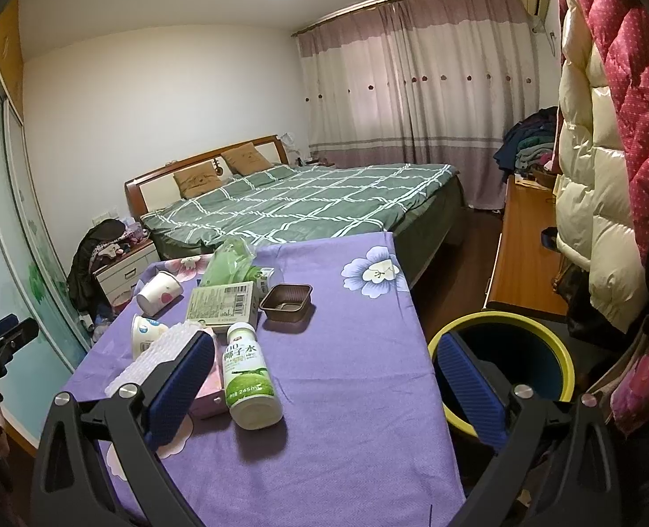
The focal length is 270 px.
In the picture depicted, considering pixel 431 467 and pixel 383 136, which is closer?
pixel 431 467

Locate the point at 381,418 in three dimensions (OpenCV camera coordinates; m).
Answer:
(0.056, 0.153, 0.233)

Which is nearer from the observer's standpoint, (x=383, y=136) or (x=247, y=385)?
(x=247, y=385)

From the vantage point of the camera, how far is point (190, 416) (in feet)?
0.844

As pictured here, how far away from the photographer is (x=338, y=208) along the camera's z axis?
140.0 cm

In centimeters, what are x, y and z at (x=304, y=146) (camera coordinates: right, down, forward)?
(-28.1, -160.7, 349.0)

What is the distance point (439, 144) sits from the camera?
2.557 metres

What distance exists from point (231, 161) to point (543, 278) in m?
2.779

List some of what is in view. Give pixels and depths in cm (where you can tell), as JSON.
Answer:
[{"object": "bin", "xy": [501, 363]}, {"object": "green-labelled drink bottle", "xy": [247, 376], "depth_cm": 24.5}, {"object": "brown tray", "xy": [286, 303]}, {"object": "flat box", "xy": [222, 303], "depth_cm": 39.6}, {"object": "paper cup", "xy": [160, 292], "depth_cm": 47.0}, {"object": "green bag", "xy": [231, 259], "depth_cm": 47.7}]

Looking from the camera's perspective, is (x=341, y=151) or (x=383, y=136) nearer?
(x=383, y=136)

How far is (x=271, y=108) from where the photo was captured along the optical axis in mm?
2969

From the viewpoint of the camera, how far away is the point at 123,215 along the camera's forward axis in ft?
6.413

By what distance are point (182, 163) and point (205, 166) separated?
9.51 inches

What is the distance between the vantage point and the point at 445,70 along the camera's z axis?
2094 mm

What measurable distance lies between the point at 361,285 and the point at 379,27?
332.3 cm

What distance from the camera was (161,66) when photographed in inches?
71.59

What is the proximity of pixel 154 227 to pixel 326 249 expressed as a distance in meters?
1.958

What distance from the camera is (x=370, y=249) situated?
525 mm
